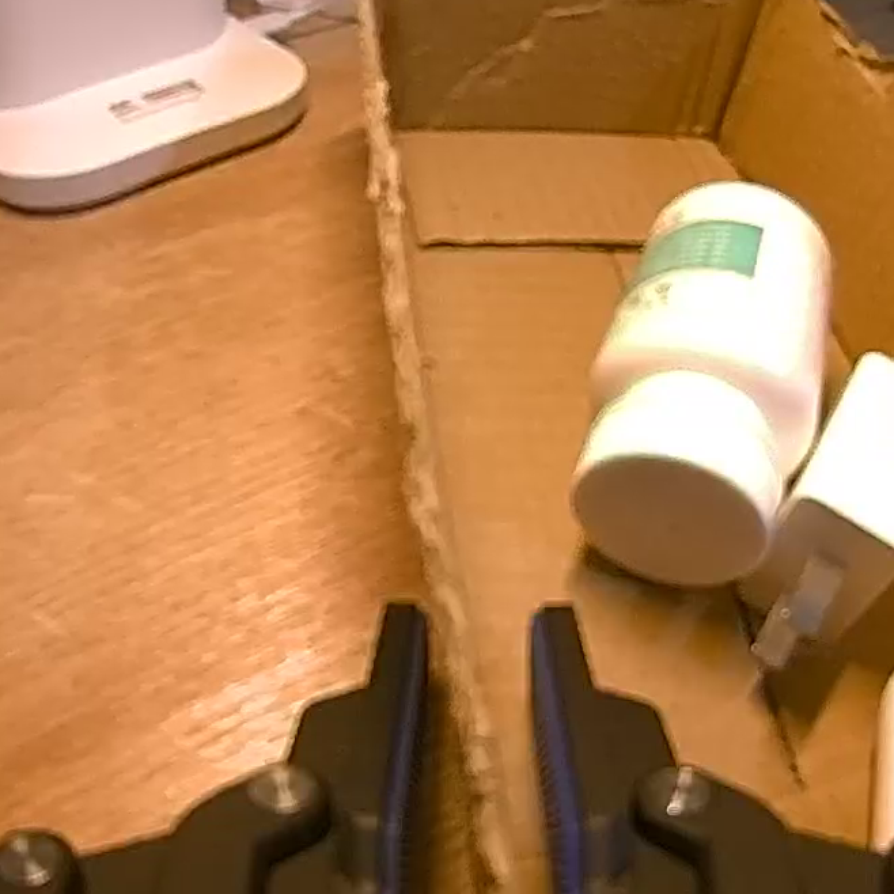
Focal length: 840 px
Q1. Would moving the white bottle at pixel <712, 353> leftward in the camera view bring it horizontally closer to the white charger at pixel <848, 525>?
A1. No

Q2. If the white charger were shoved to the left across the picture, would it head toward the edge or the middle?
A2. The middle

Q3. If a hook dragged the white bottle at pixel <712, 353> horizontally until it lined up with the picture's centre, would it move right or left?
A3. Left

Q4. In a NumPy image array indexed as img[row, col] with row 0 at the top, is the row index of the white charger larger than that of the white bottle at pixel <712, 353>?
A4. Yes

